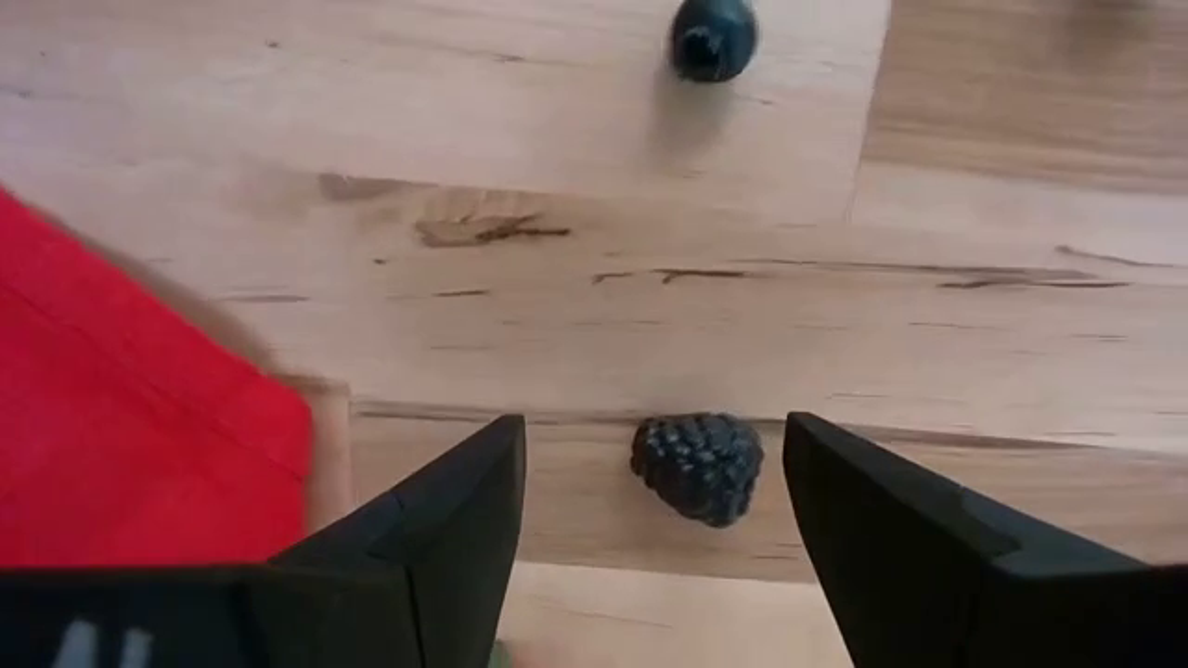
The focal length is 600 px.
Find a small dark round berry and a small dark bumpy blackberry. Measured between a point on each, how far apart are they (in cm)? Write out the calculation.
Small dark round berry: at (715, 38), depth ≈ 10.0 cm
Small dark bumpy blackberry: at (700, 466), depth ≈ 11.8 cm
Difference across the image ≈ 7.5 cm
Depth difference = 11.8 − 10.0 = 1.8 cm
Distance = √(difference across the image² + depth difference²) = √(7.5² + 1.8²) = 7.7 cm
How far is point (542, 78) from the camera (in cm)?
11.3
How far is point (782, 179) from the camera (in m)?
0.119
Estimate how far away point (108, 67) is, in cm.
11.3
